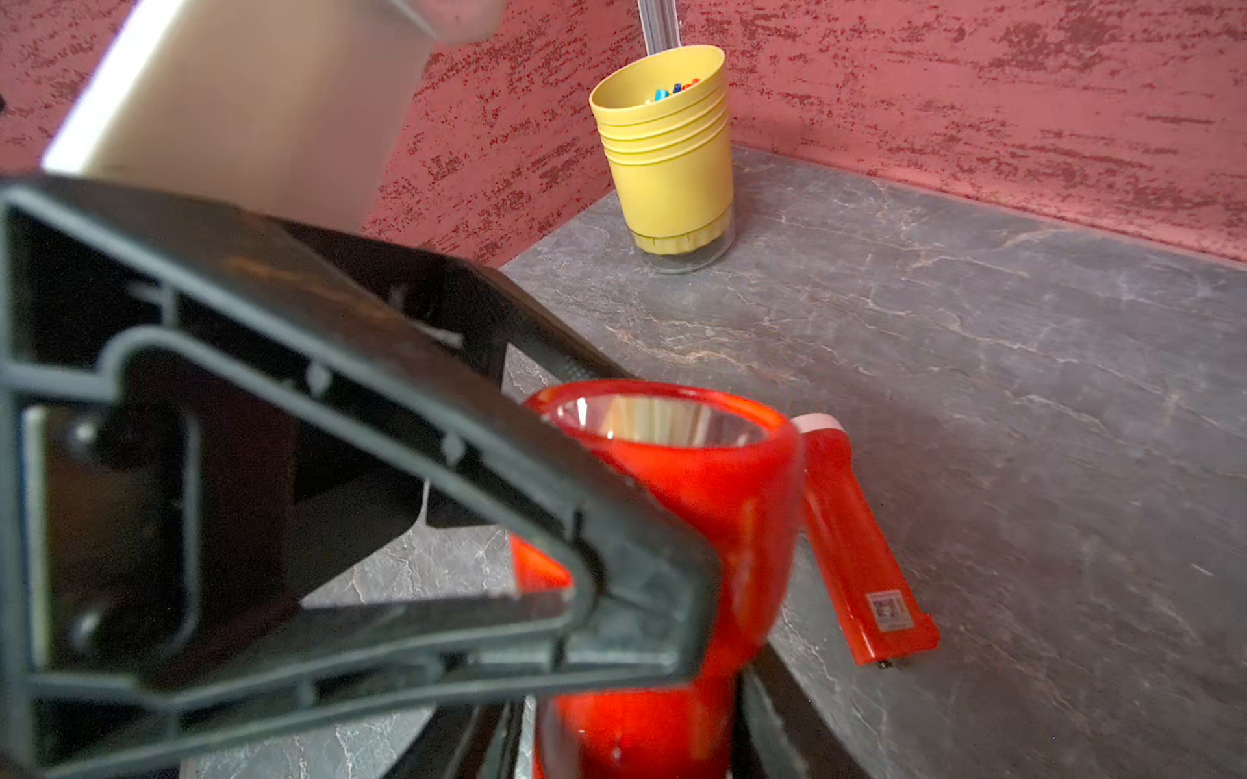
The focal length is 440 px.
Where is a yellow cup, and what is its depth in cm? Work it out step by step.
Pixel: (664, 139)
Edges: (605, 154), (730, 147)
Size in the image = sqrt((730 - 605)**2 + (154 - 147)**2) = 125 px
Actual size ~ 10.7 cm
Depth = focal length * actual size / size in the image = 440 * 10.7 / 125 = 37.7 cm
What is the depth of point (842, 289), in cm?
37.4
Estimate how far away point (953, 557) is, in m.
0.233
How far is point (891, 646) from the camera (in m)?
0.195
